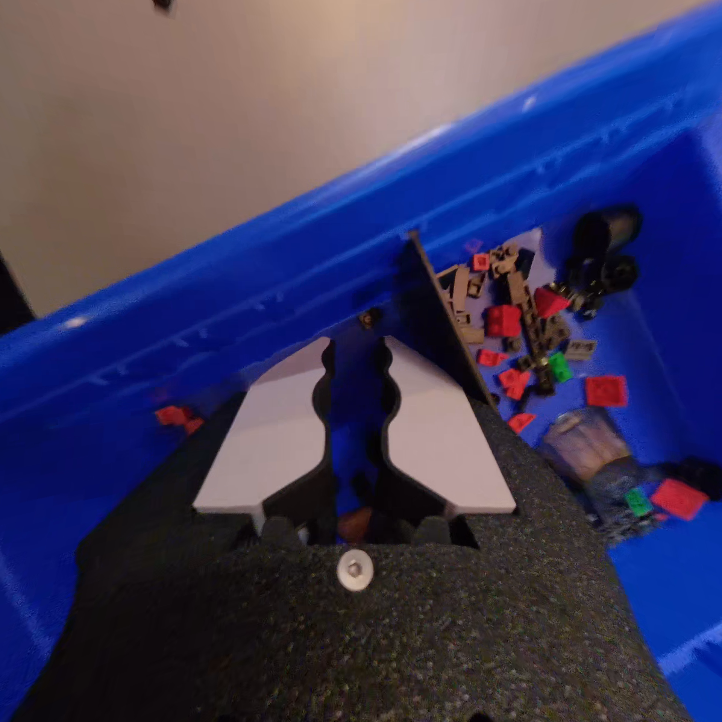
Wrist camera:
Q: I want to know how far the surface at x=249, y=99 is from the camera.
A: 15.5 centimeters
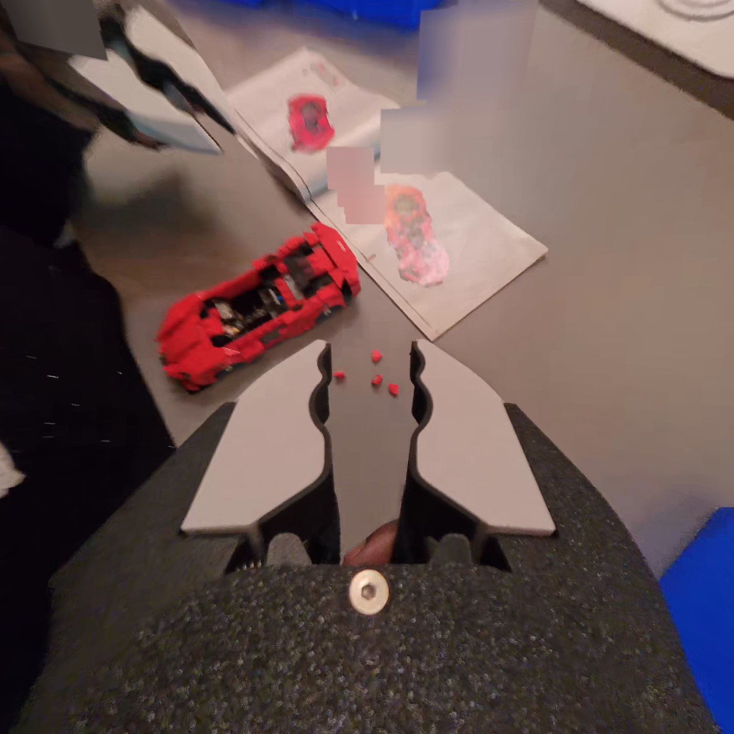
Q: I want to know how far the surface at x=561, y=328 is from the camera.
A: 24.8 centimeters
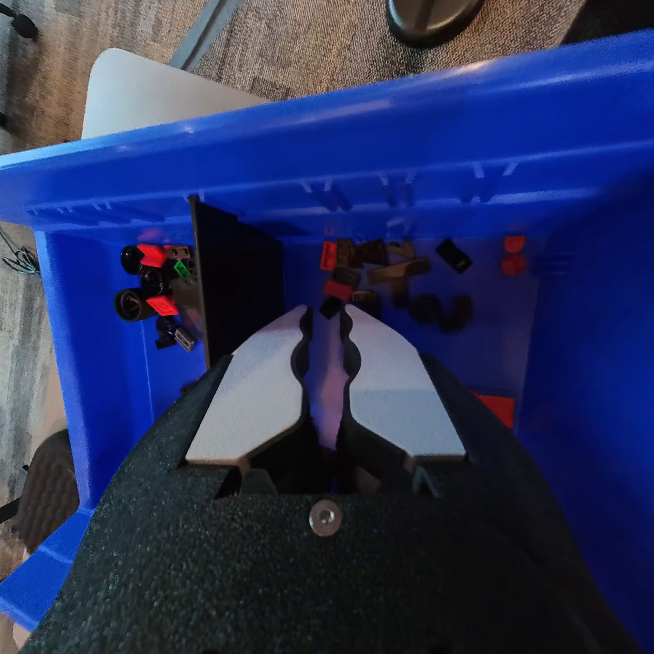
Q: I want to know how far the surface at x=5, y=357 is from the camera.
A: 152.4 centimeters
